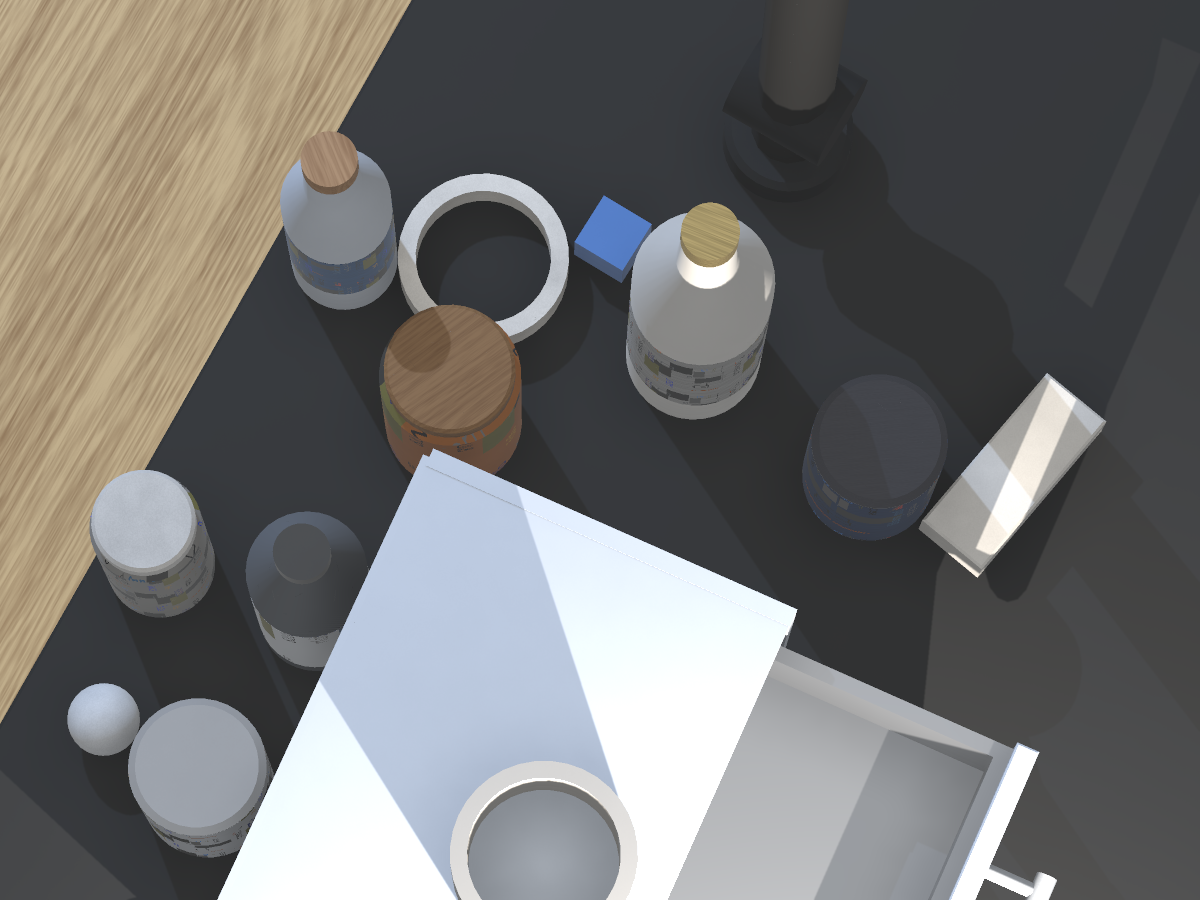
Input: Which is at less depth: pixel (x=669, y=580) or pixel (x=85, y=563)?
Output: pixel (x=669, y=580)
Input: Is the gap between the camera and the bottle at pixel (x=699, y=312) smaller than 20 feet?
Output: Yes
Input: Check: pixel (x=405, y=239) nearer than 5 feet to camera?
Output: No
Input: What's the depth of the block at pixel (x=1012, y=475) in this frame? [feet] Digits only.
Output: 9.7
Input: What's the camera depth reading for the ball at pixel (x=103, y=719)? [feet] Digits only.
Output: 9.6
Input: So how far away from us is pixel (x=1189, y=505) in this picture? [feet] Digits only.
Output: 9.8
Input: Say the depth of pixel (x=198, y=765). [feet] Digits only.
Output: 9.3
